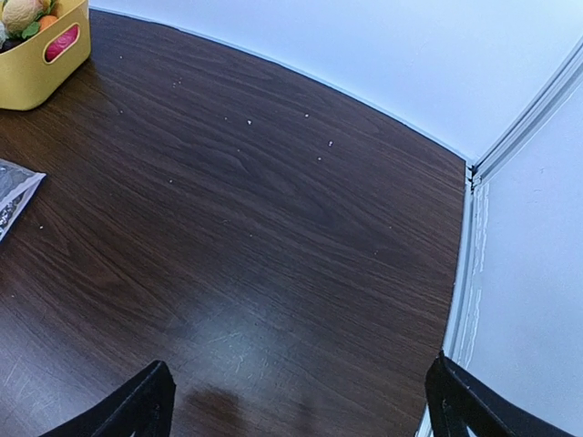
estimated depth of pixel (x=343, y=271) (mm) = 318
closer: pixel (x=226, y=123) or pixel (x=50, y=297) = pixel (x=50, y=297)
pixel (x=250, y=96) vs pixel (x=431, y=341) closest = pixel (x=431, y=341)
